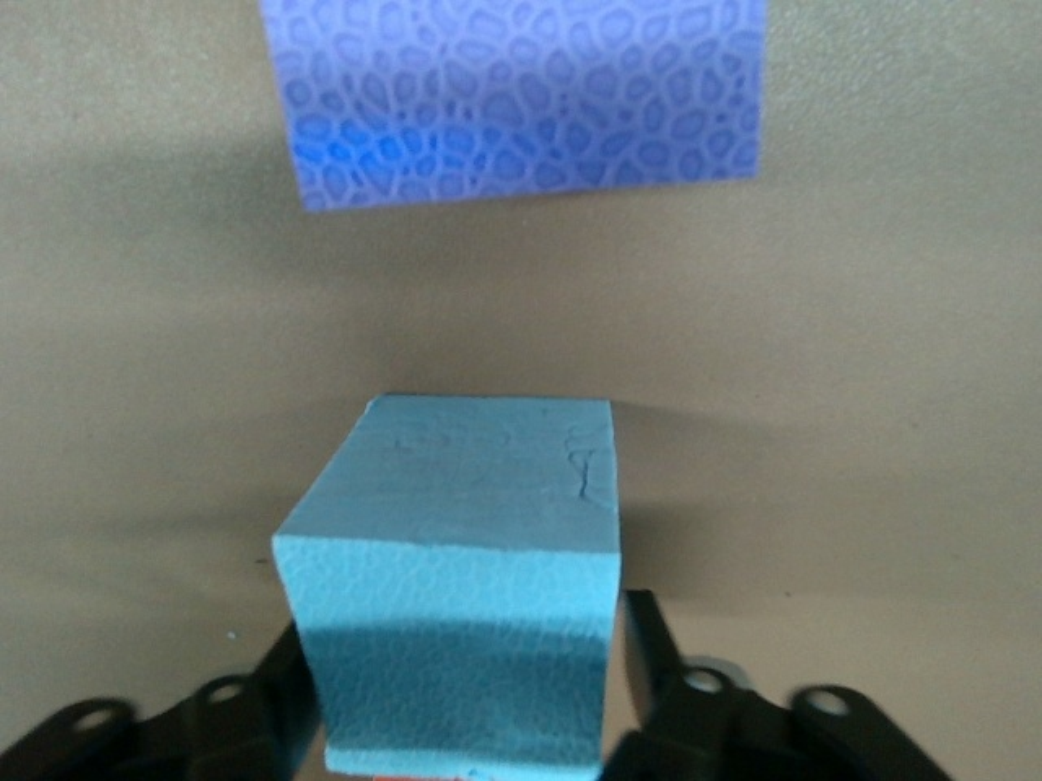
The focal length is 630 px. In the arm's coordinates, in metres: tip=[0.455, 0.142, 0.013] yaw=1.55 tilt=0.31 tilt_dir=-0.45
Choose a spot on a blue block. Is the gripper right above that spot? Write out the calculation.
Blue block: at (446, 557)
Where the gripper would land: (483, 622)
Error right in the image: about 0.004 m
Error up in the image: about 0.052 m
Image right, in the arm's axes = (cos(yaw), sin(yaw)) = (cos(1.55), sin(1.55)) = (0.021, 1.000)
Image up, in the arm's axes = (-sin(yaw), cos(yaw)) = (-1.000, 0.021)
Move = error right * image right + error up * image up = 0.004 * (0.021, 1.000) + 0.052 * (-1.000, 0.021) = (-0.052, 0.005) m
Target = tip + move = (0.455, 0.142) + (-0.052, 0.005) = (0.403, 0.147) m
Length of the move = sqrt((-0.052)^2 + 0.005^2) = 0.052 m
Lined up (within 0.02 m)? 0.052 >= 0.02, so no
